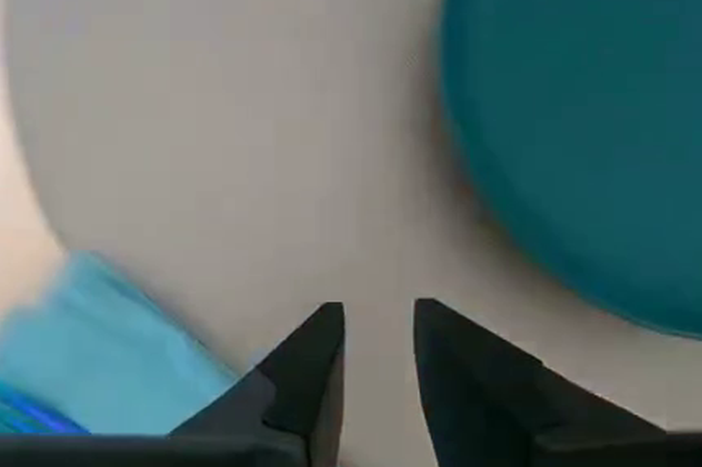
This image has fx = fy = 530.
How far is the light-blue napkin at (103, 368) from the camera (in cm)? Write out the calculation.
Physical span ~ 4.9 cm
Edge pixels: (65, 412), (158, 306)
Span in the image = sqrt((158 - 65)**2 + (412 - 306)**2) = 141 px
Distance from the camera = focal length * physical span / span in the image = 530 * 4.9 / 141 = 18.4 cm
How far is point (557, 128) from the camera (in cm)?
20.1
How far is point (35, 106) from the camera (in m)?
0.208
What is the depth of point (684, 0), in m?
0.212
